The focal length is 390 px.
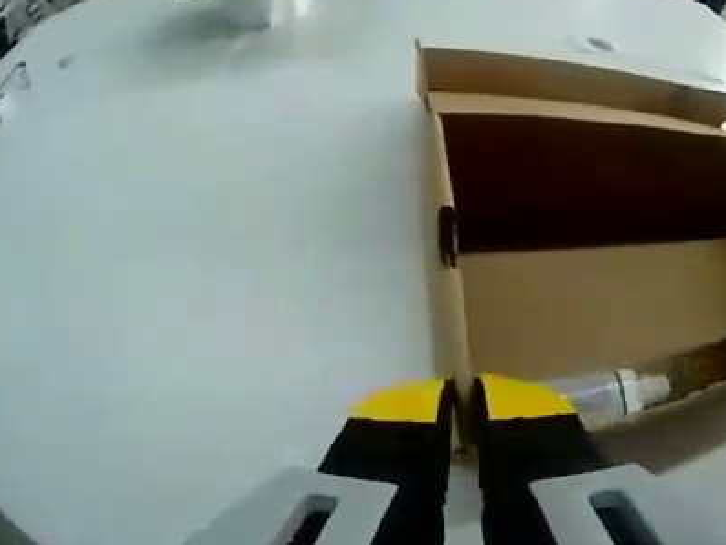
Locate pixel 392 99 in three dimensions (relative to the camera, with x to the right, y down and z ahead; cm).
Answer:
(2.2, -15.7, 33.0)

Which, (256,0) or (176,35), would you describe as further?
(176,35)

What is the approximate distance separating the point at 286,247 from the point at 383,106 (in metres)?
0.165

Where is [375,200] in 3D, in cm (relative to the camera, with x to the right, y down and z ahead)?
(0.9, -5.0, 26.8)

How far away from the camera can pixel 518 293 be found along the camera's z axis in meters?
0.218

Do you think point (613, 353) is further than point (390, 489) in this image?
Yes

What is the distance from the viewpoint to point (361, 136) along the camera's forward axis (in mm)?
305

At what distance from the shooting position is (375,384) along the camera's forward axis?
0.203 meters

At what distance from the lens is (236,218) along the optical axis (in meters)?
0.269

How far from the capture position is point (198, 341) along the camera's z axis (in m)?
0.222

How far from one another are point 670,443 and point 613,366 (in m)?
0.062

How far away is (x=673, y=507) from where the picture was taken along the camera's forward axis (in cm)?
4.2

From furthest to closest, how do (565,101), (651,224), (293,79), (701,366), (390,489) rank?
(293,79)
(565,101)
(651,224)
(701,366)
(390,489)

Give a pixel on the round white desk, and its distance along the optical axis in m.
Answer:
[139,247], 0.263 m

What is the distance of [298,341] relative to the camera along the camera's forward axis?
219mm

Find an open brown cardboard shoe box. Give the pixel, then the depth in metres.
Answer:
(597, 302), 0.207 metres

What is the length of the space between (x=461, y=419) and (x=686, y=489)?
0.567ft

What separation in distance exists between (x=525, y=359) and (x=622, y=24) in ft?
2.062

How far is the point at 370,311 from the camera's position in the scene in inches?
8.86
